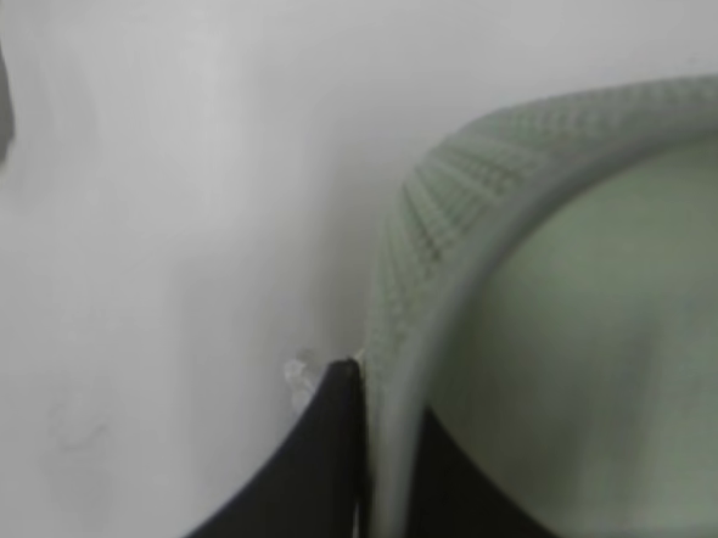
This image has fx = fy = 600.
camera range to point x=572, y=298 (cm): 14.6
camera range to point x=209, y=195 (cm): 19.7
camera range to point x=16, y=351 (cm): 20.6
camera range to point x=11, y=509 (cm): 22.2
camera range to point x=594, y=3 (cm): 19.0
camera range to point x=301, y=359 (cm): 21.5
